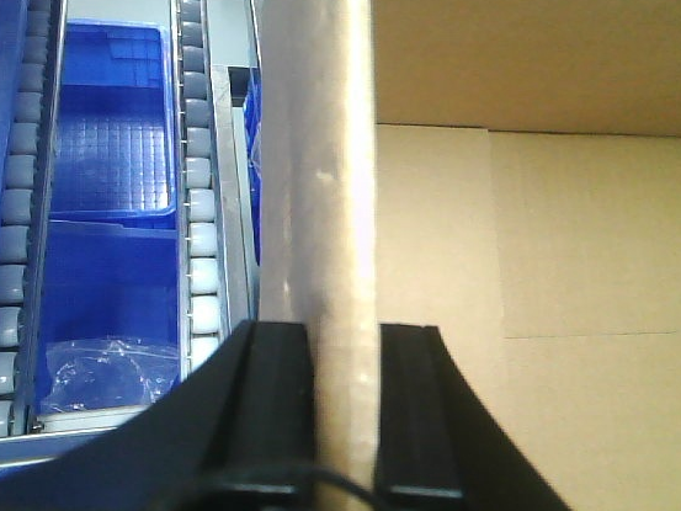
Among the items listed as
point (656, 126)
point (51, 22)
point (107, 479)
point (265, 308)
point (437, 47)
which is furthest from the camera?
point (51, 22)

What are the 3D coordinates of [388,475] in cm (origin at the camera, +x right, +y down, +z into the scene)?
(0.6, 2.7, 7.7)

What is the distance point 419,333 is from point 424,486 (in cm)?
3.9

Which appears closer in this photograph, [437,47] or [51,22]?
[437,47]

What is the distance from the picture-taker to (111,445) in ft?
0.245

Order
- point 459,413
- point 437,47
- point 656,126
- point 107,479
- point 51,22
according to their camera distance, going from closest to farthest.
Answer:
point 107,479
point 459,413
point 437,47
point 656,126
point 51,22

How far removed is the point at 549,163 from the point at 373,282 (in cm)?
30.3

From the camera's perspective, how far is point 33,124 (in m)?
0.558

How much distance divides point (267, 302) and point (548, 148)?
0.900 ft

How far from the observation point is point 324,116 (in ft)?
0.357

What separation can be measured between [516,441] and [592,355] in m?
0.068

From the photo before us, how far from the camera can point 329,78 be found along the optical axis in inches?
4.28

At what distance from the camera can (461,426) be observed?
0.290 feet

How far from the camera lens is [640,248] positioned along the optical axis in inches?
14.62

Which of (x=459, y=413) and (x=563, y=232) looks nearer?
(x=459, y=413)

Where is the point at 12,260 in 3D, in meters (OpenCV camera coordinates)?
(-0.265, 0.004, 0.491)

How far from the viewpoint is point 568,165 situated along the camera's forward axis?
0.376 metres

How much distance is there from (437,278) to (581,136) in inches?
5.41

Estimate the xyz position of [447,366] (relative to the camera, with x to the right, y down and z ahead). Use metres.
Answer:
(0.018, 0.018, 0.102)

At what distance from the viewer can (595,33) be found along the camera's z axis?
275mm

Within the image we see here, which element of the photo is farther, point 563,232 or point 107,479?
point 563,232

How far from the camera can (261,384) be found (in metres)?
0.094

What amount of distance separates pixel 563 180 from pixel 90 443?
34.7 centimetres
